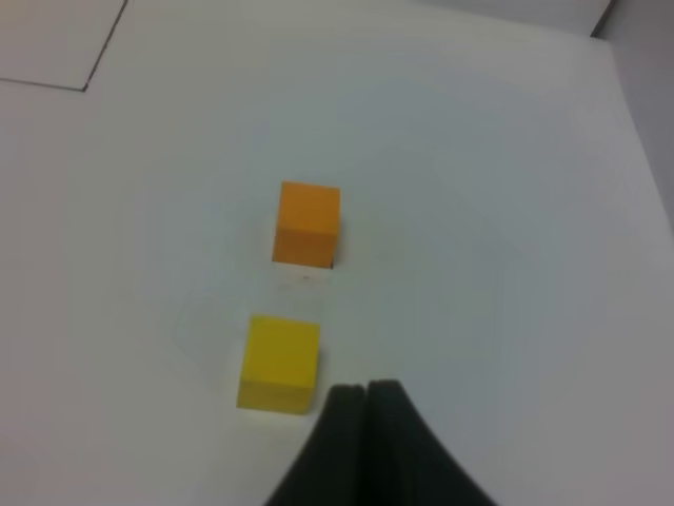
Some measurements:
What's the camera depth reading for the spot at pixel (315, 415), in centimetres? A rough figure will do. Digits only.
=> 38
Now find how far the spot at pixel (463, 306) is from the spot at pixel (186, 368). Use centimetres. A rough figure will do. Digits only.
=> 19
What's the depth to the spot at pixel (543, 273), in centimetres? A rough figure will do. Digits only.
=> 49
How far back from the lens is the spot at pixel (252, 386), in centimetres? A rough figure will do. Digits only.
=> 36
